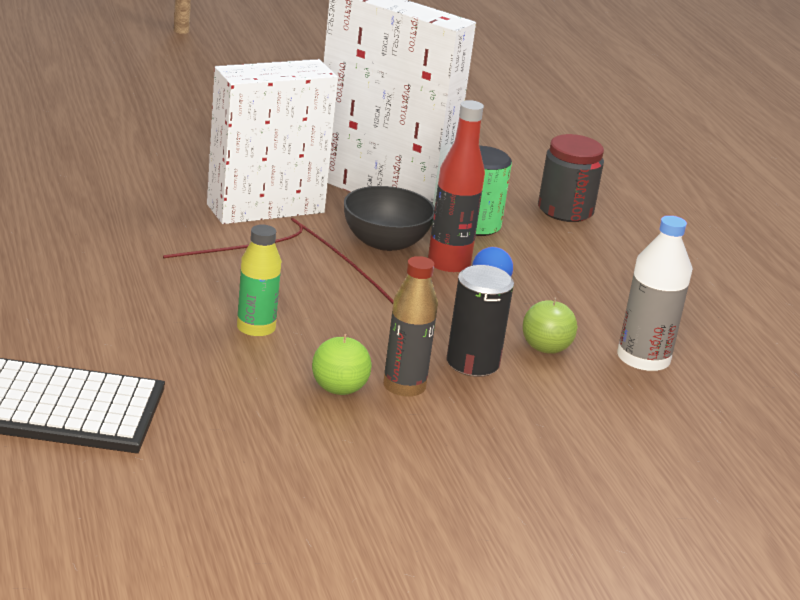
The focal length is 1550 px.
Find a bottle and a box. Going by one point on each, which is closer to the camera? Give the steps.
Bottle: at (259, 283), depth ~ 186.0 cm
Box: at (270, 140), depth ~ 211.1 cm
Depths: 186.0 < 211.1
Closer to the camera: bottle
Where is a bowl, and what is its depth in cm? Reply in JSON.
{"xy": [388, 212], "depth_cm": 218.6}
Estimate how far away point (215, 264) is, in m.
2.04
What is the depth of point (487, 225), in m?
2.19
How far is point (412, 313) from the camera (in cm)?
176.1
